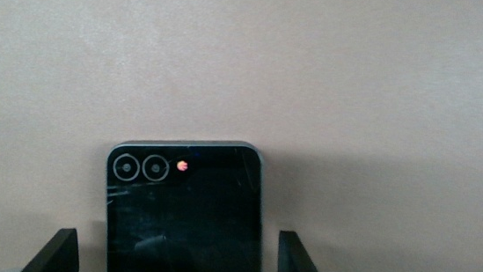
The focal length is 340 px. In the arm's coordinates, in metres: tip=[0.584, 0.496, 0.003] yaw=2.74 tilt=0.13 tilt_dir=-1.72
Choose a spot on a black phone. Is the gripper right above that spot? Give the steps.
Black phone: at (184, 229)
Spot straight below the gripper: (181, 238)
Error right in the picture ≈ 0.003 m
Error up in the picture ≈ 0.009 m
Picture right, in the arm's axes = (cos(yaw), sin(yaw)) = (cos(2.74), sin(2.74)) = (-0.920, 0.391)
Picture up, in the arm's axes = (-sin(yaw), cos(yaw)) = (-0.391, -0.920)
Move = error right × picture right + error up × picture up = 0.003 × (-0.920, 0.391) + 0.009 × (-0.391, -0.920) = (-0.006, -0.007) m
Goal = tip + move = (0.584, 0.496) + (-0.006, -0.007) = (0.578, 0.489) m
Distance to move = √((-0.006)² + (-0.007)²) = 0.009 m
Lined up (within 0.02 m)? 0.009 < 0.02, so yes
